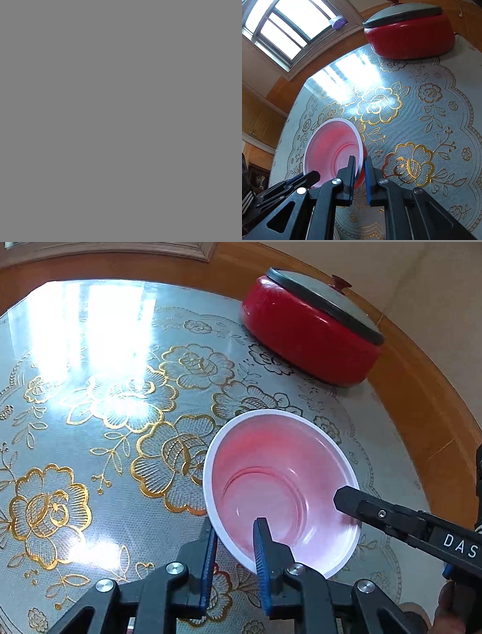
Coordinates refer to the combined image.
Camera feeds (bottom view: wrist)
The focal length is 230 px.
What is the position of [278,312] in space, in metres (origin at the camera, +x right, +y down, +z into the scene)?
(0.068, -0.226, 0.366)

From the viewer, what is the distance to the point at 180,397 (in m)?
0.269

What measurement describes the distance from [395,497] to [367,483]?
0.258 ft

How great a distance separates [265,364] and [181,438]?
0.739 feet

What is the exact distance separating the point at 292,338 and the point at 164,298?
309 millimetres

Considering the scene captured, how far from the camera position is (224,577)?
6.48 inches

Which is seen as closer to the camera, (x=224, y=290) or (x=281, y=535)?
(x=281, y=535)

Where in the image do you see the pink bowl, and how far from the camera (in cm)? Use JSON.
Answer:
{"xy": [283, 490], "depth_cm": 17.5}

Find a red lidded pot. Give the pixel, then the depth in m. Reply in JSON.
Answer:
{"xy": [311, 325], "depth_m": 0.357}

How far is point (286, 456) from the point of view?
0.176 m

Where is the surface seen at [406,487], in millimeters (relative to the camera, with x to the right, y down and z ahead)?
(319, 84, 353)

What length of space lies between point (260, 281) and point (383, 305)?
4.242ft

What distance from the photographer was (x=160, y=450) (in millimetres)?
215

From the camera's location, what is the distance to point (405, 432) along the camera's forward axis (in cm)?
104.2

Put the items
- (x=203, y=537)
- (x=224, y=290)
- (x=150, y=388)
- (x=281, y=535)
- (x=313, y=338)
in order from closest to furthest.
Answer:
1. (x=203, y=537)
2. (x=281, y=535)
3. (x=150, y=388)
4. (x=313, y=338)
5. (x=224, y=290)

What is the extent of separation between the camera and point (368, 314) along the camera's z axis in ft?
3.893

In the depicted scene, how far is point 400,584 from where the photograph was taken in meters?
0.218

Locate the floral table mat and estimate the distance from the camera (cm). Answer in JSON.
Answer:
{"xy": [48, 442], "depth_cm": 17.1}

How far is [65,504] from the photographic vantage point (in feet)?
0.484

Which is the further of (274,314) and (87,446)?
(274,314)
